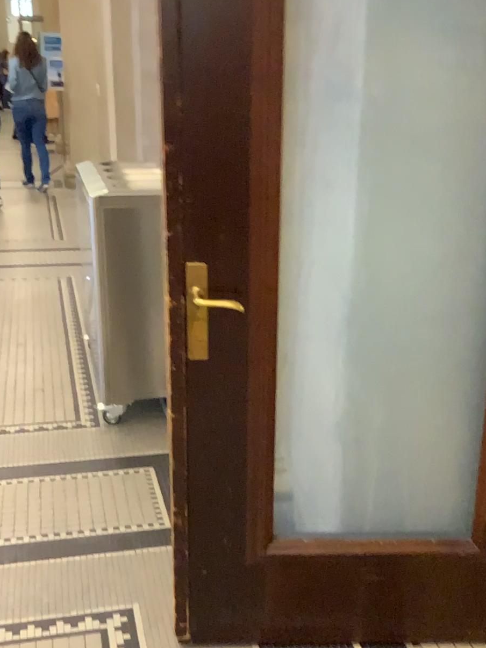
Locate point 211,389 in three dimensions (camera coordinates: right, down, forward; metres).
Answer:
(-0.08, 0.16, 2.10)

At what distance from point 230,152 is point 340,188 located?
1.50 ft

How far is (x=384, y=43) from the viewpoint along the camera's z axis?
2.11 metres

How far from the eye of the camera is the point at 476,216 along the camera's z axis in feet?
7.32

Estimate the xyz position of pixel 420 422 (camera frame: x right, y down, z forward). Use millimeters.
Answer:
(496, 274, 2395)

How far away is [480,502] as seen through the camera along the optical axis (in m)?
2.21

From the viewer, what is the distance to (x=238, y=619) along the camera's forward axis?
91.1 inches

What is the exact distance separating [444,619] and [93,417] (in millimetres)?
2004

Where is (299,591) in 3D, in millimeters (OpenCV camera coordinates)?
(153, 726, 2301)

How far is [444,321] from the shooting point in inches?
90.9

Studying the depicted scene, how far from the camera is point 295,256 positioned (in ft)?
8.66

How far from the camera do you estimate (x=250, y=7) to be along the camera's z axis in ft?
6.13

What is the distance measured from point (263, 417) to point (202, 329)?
276 millimetres

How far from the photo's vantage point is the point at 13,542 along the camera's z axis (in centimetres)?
287

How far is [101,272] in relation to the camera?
3.59 meters

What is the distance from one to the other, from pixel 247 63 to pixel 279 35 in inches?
3.5

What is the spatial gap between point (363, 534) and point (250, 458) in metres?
0.56

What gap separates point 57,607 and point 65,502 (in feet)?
2.26
